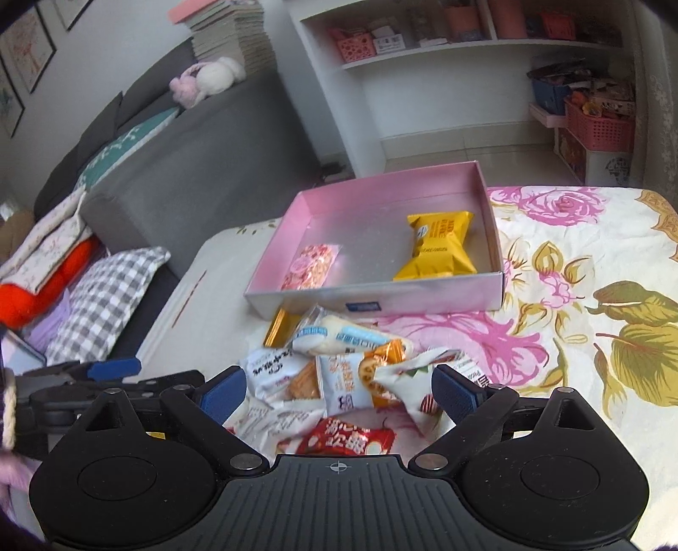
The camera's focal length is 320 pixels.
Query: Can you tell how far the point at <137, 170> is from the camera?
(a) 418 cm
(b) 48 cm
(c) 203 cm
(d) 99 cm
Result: (b)
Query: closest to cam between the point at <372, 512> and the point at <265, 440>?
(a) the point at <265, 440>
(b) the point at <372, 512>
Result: (b)
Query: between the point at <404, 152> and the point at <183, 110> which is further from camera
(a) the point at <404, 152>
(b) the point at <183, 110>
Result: (a)
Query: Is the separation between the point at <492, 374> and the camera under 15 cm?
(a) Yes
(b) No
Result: (b)
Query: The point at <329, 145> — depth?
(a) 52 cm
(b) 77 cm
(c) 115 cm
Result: (c)
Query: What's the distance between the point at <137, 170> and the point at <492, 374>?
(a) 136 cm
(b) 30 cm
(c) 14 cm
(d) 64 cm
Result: (d)
